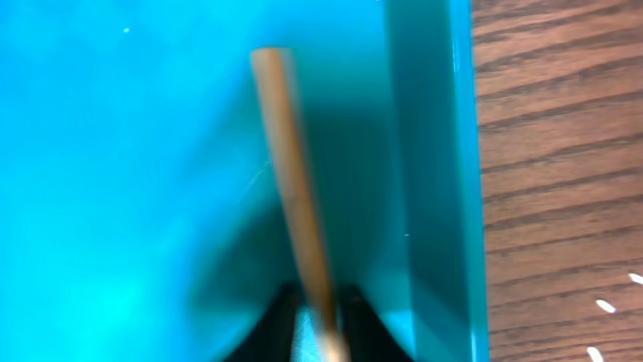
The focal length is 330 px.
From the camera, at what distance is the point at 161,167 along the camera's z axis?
0.093m

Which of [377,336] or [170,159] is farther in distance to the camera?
[170,159]

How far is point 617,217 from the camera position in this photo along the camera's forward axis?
0.096 metres

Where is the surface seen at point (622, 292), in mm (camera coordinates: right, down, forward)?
(93, 34, 100)

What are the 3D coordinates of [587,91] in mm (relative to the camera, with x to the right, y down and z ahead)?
(73, -25, 89)

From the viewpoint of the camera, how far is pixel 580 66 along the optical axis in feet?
0.289

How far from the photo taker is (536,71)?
8.8 centimetres

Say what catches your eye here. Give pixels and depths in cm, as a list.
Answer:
- wooden chopstick (291,172): 9.4 cm

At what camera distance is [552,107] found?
90 mm

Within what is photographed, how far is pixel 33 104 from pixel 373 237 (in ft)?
0.342

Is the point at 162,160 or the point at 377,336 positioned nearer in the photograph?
the point at 377,336

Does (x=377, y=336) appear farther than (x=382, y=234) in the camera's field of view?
No

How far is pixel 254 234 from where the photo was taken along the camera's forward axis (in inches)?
3.89

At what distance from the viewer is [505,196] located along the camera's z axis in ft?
0.312

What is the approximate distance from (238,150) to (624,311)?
0.128m

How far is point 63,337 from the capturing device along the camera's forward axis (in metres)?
0.105

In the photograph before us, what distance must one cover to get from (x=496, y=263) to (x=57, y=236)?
13.5cm
